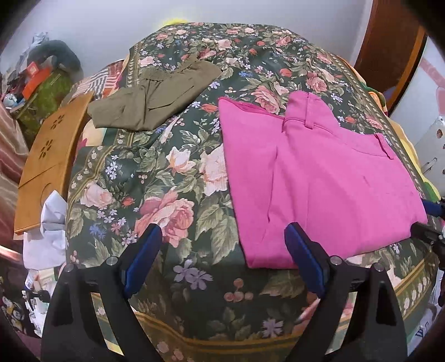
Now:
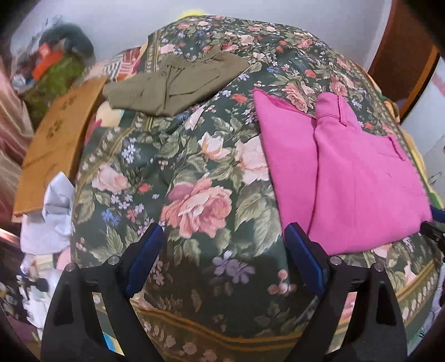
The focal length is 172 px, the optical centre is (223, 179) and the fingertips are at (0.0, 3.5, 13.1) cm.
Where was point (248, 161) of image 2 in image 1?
[210, 172]
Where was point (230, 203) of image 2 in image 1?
[192, 214]
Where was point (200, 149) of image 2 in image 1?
[168, 164]
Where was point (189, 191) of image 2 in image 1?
[157, 205]
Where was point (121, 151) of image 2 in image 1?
[105, 169]
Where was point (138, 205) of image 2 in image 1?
[121, 219]
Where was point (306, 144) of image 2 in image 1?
[267, 151]
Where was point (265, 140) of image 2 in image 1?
[226, 149]
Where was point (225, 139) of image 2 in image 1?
[192, 151]
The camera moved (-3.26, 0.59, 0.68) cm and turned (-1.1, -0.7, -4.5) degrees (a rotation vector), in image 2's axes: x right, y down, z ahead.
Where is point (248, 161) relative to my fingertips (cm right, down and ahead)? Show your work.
Same point in image 1: (210, 172)
Lens distortion: small
Corrected for the turn = (210, 172) rotated by (1.1, 0.7, 4.5) degrees = (213, 168)
Shift in x = 213 - 248 = -35 px
Pixels from centre = 213 - 223 = -10 px
Depth = (focal length * move right - pixels from centre * move ahead) / shift = (172 * (-3.26) - (-10) * 0.68) / (-35) = (-560.72 - (-6.8)) / (-35) = -553.92 / (-35) = 15.8 cm
Right of the camera = (x - centre x) * depth / focal length = (248 - 223) * 15.8 / 172 = 2.3 cm
Down from the camera = (y - centre y) * depth / focal length = (161 - 179) * 15.8 / 172 = -1.7 cm
Offset = (right, down, depth) - fingertips = (2.3, -1.7, 15.8) - (0.0, 3.5, 13.1) = (2.3, -5.2, 2.7) cm
Between the fingers? no
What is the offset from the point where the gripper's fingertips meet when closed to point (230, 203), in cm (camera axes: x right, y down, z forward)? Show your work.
Same point in image 1: (192, 214)
Lens distortion: small
Corrected for the turn = (192, 214) rotated by (1.1, 0.7, 4.5) degrees = (192, 208)
Shift in x = 192 - 230 = -38 px
Pixels from centre = 192 - 223 = -31 px
Depth = (focal length * move right - pixels from centre * move ahead) / shift = (172 * (-3.26) - (-31) * 0.68) / (-38) = (-560.72 - (-21.08)) / (-38) = -539.64 / (-38) = 14.2 cm
Right of the camera = (x - centre x) * depth / focal length = (230 - 223) * 14.2 / 172 = 0.6 cm
Down from the camera = (y - centre y) * depth / focal length = (203 - 179) * 14.2 / 172 = 2.0 cm
Offset = (right, down, depth) - fingertips = (0.6, 2.0, 14.2) - (0.0, 3.5, 13.1) = (0.6, -1.5, 1.1) cm
Between the fingers? maybe
